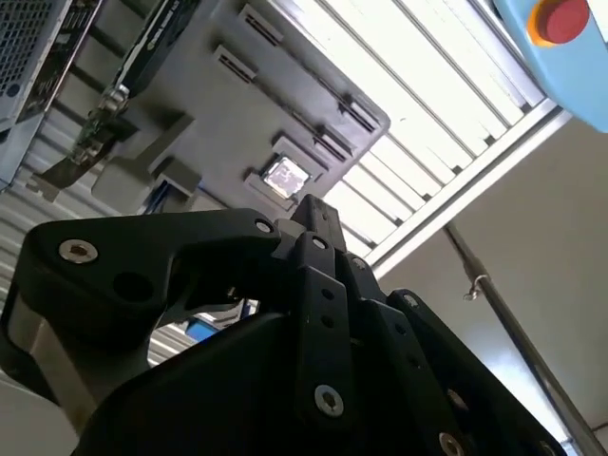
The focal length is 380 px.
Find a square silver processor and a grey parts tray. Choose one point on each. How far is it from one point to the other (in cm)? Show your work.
Square silver processor: at (286, 178), depth ≈ 36.1 cm
Grey parts tray: at (267, 100), depth ≈ 33.2 cm
Difference across the image ≈ 6.7 cm
Depth difference = 36.1 - 33.2 = 2.9 cm
Straight-line distance = sqrt(difference across the image^2 + depth difference^2) = sqrt(6.7^2 + 2.9^2) = 7.3 cm
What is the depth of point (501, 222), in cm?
130.4
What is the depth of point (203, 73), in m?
0.320
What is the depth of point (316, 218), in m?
0.141
